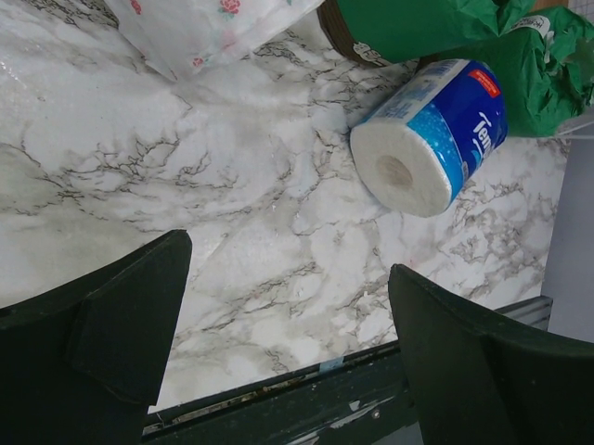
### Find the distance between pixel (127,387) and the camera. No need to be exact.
about 10cm

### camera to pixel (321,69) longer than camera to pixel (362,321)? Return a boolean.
false

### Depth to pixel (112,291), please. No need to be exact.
about 10cm

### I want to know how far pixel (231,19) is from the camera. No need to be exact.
about 18cm

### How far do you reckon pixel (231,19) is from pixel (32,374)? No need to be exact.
about 18cm

